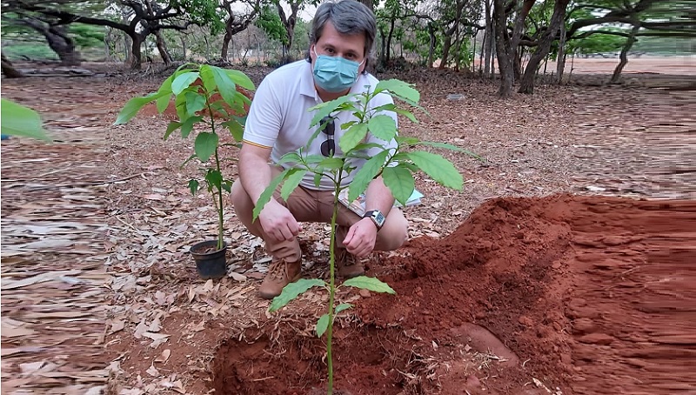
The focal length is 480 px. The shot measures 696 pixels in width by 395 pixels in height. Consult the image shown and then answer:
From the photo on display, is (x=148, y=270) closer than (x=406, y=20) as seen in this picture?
Yes

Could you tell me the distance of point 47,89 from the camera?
130 cm

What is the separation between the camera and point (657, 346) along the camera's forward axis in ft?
4.00

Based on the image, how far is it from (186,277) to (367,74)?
1350mm

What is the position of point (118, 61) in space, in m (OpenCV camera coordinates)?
(-5.60, -3.33, 11.80)

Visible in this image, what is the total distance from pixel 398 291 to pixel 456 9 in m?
13.4

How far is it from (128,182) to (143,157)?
0.87 meters

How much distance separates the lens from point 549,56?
1377cm

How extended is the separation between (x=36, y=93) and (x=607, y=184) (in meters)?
3.58

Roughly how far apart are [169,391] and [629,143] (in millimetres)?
4710

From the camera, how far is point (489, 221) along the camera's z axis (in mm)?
2523

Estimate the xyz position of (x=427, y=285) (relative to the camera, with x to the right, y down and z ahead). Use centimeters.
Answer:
(37, 41, 223)

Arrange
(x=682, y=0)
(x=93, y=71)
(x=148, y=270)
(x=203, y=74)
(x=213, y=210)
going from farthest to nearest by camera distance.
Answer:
(x=213, y=210) > (x=148, y=270) > (x=203, y=74) > (x=93, y=71) > (x=682, y=0)

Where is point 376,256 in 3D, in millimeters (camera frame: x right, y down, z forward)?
(156, 324, 2666)

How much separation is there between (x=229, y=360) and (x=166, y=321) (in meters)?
0.35

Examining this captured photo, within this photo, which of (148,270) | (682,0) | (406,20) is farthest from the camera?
(406,20)

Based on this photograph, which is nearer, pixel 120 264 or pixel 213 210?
pixel 120 264

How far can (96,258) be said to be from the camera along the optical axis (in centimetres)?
103

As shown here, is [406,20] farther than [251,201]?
Yes

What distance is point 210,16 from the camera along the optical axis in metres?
10.0

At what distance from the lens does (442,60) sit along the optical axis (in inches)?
573

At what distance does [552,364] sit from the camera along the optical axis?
5.46 ft

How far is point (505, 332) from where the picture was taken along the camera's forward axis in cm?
189
